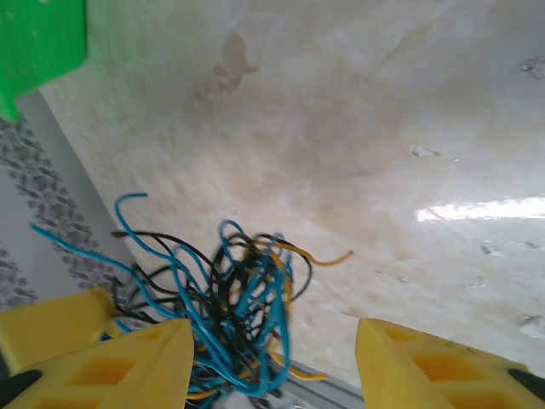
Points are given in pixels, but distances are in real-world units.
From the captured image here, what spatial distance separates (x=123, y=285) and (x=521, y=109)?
0.726 m

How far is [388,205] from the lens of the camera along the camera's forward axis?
17.8cm

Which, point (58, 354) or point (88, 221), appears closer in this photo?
point (58, 354)

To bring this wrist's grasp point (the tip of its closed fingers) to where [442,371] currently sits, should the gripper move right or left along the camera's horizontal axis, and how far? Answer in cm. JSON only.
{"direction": "right", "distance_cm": 3.6}

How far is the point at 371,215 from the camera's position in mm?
190

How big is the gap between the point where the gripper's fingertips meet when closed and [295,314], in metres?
0.222

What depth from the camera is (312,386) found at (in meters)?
0.356

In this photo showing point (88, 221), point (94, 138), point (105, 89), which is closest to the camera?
point (105, 89)

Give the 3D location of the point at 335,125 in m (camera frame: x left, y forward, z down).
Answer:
(-0.034, 0.178, -0.044)

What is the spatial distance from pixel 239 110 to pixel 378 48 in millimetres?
108

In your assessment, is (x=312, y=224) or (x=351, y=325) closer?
(x=312, y=224)

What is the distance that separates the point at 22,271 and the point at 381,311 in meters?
0.645

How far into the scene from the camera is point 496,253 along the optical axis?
149 mm

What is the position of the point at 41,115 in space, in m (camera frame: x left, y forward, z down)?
(0.439, 0.629, -0.176)

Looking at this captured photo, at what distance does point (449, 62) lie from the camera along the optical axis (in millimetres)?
128

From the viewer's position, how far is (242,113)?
0.227 m

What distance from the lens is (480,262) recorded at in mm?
156

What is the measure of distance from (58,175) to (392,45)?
682mm

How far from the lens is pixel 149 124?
0.335 metres

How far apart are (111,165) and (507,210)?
48.9 cm

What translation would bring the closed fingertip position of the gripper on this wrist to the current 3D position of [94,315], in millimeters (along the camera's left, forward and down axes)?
(75, 44, 9)

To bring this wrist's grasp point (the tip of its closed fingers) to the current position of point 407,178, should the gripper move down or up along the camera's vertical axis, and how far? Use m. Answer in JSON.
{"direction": "up", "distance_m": 0.050}

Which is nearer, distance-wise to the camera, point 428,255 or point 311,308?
point 428,255

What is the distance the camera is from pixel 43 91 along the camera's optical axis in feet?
1.851

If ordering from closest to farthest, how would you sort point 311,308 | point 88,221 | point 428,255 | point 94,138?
1. point 428,255
2. point 311,308
3. point 94,138
4. point 88,221

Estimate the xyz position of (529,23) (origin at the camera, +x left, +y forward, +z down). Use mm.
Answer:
(-83, 107, -60)

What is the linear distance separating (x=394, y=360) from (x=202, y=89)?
0.228m
